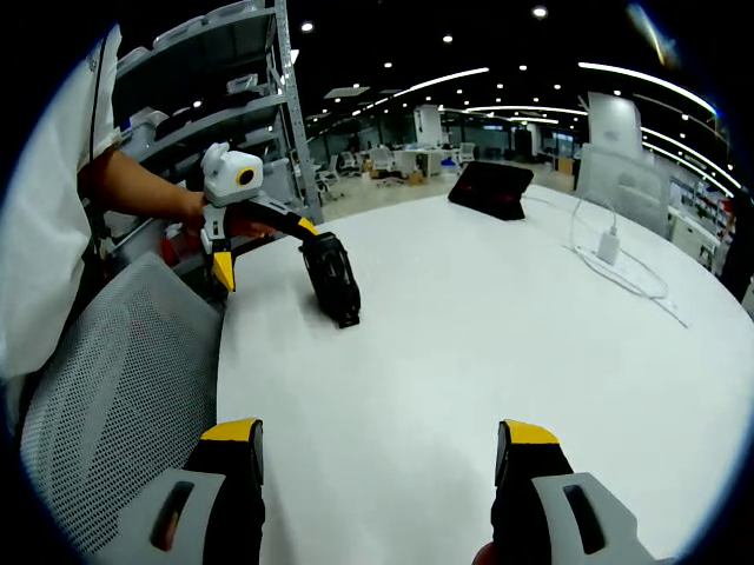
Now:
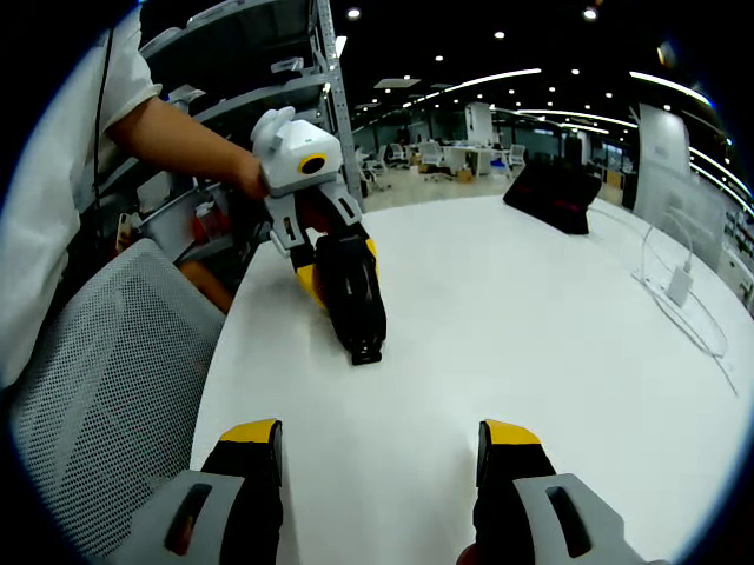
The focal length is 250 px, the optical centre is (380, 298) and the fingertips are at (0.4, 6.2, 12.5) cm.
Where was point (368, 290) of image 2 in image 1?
[345, 273]
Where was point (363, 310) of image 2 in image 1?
[343, 288]
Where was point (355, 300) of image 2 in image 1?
[336, 281]
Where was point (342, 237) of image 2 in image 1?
[321, 237]
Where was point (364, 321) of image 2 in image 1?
[344, 297]
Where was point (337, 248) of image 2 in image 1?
[321, 246]
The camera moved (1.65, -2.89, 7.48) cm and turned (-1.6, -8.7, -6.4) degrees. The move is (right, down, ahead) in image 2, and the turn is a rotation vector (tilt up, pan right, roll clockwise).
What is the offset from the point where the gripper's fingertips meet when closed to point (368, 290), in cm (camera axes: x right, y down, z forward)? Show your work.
In image 1: (345, 273)
Lens distortion: small
Corrected for the turn = (345, 273) rotated by (1.6, 8.7, 6.4) degrees = (386, 265)
Disparity in y = 265 - 290 = -25 px
Pixels from centre = 265 - 298 = -33 px
Depth = (focal length * move down - pixels from centre * move ahead) / disparity = (250 * (-2.89) - (-33) * 7.48) / (-25) = (-722.5 - (-246.84)) / (-25) = -475.66 / (-25) = 19.0 cm
Right of the camera = (x - centre x) * depth / focal length = (368 - 380) * 19.0 / 250 = -0.9 cm
Down from the camera = (y - centre y) * depth / focal length = (290 - 298) * 19.0 / 250 = -0.6 cm
From the fingertips = (right, down, depth) - fingertips = (-0.9, -0.6, 19.0) - (0.4, 6.2, 12.5) = (-1.3, -6.8, 6.5) cm
Would closing now pinch that exact spot? no
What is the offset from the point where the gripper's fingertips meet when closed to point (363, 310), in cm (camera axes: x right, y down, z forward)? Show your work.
In image 1: (343, 288)
Lens distortion: small
Corrected for the turn = (343, 288) rotated by (1.6, 8.7, 6.4) degrees = (383, 279)
Disparity in y = 279 - 310 = -31 px
Pixels from centre = 279 - 298 = -19 px
Depth = (focal length * move down - pixels from centre * move ahead) / disparity = (250 * (-2.89) - (-19) * 7.48) / (-31) = (-722.5 - (-142.12)) / (-31) = -580.38 / (-31) = 18.7 cm
Right of the camera = (x - centre x) * depth / focal length = (363 - 380) * 18.7 / 250 = -1.3 cm
Down from the camera = (y - centre y) * depth / focal length = (310 - 298) * 18.7 / 250 = 0.9 cm
From the fingertips = (right, down, depth) - fingertips = (-1.3, 0.9, 18.7) - (0.4, 6.2, 12.5) = (-1.7, -5.3, 6.2) cm
Would closing now pinch that exact spot? no
